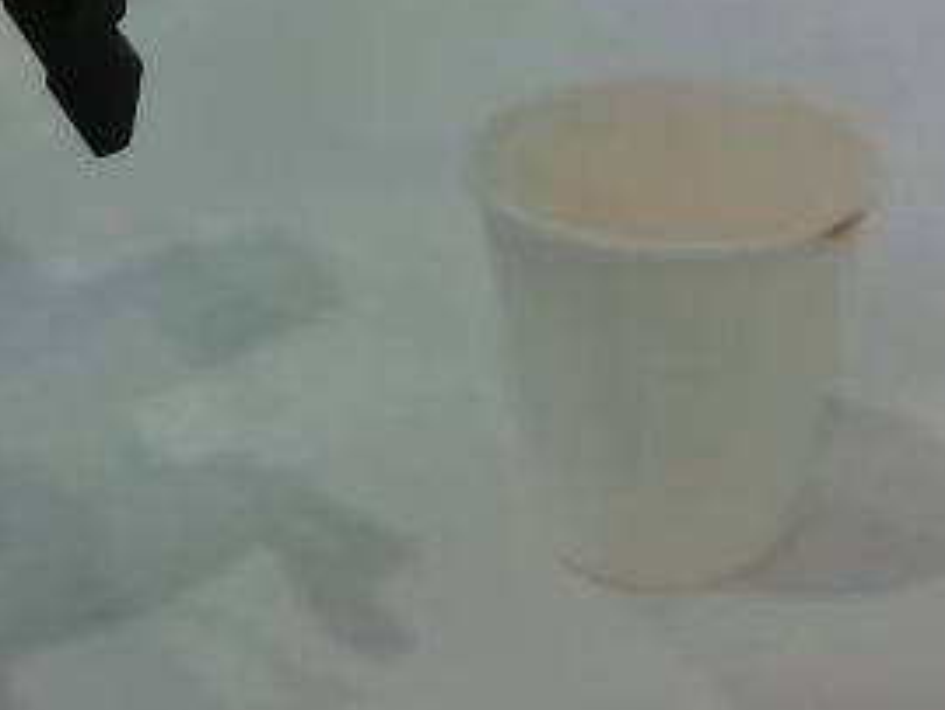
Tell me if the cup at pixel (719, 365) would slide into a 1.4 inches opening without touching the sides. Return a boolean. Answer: false
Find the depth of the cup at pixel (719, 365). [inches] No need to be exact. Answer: 15 inches
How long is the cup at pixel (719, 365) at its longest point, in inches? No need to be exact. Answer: 4 inches
